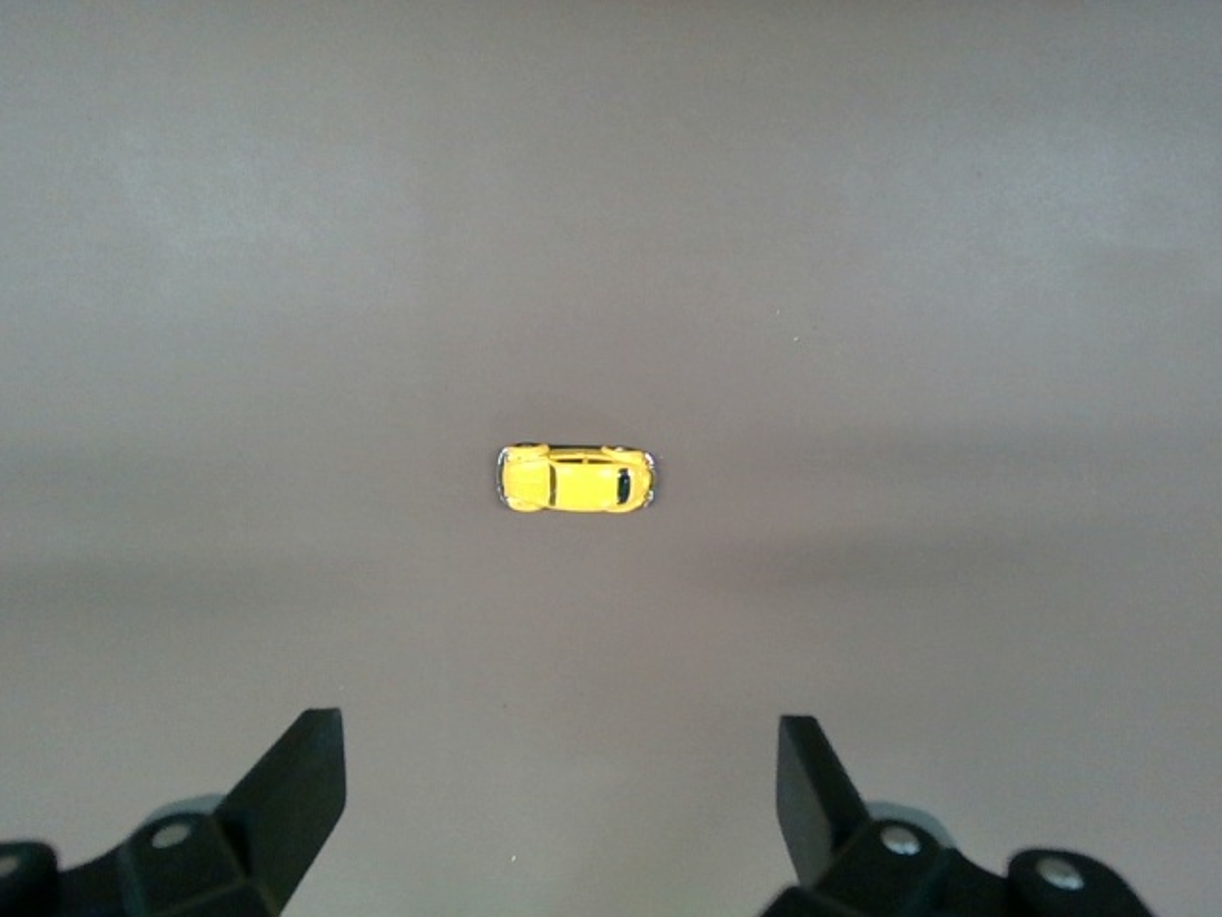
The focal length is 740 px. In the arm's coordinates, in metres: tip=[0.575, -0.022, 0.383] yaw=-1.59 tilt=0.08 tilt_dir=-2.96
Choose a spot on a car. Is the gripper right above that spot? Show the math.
Car: at (575, 480)
Spot straight below the gripper: (587, 443)
Offset right in the image ≈ -0.009 m
Offset up in the image ≈ -0.020 m
Image right, in the arm's axes = (cos(yaw), sin(yaw)) = (cos(-1.59), sin(-1.59)) = (-0.019, -1.000)
Image up, in the arm's axes = (-sin(yaw), cos(yaw)) = (1.000, -0.019)
Move = offset right · image right + offset up · image up = -0.009 · (-0.019, -1.000) + (-0.020) · (1.000, -0.019) = (-0.020, 0.009) m
Goal = tip + move = (0.575, -0.022) + (-0.020, 0.009) = (0.555, -0.013) m
Length of the move = √((-0.020)² + 0.009²) = 0.022 m
Lined up (within 0.02 m)? 0.022 ≥ 0.02, so no
